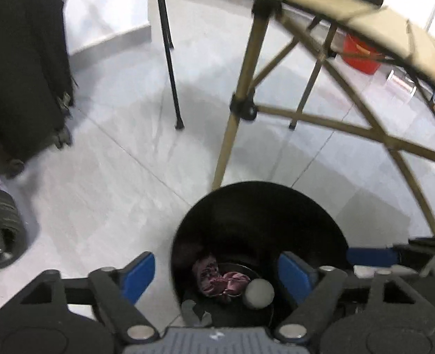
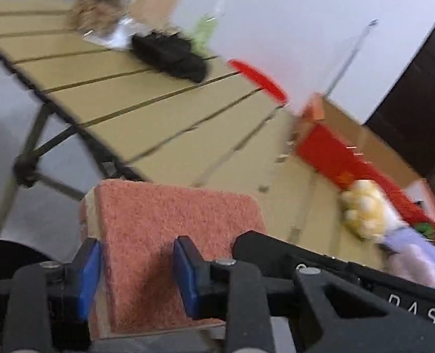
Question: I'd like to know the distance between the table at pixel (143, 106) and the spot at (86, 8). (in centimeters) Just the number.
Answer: 19.9

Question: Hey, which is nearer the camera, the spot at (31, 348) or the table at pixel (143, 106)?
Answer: spot at (31, 348)

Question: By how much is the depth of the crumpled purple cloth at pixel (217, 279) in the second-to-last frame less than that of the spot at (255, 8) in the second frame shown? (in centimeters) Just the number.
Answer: 132.8

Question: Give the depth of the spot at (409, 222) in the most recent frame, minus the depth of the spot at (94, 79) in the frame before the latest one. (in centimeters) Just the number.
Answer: -27.1

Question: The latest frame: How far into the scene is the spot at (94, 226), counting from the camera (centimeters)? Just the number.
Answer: 15.0

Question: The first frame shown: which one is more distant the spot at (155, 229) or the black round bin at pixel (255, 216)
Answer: spot at (155, 229)

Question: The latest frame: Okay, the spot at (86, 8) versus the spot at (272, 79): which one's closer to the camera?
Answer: spot at (86, 8)

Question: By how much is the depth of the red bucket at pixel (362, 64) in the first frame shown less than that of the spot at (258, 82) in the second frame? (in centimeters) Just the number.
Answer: 62.6

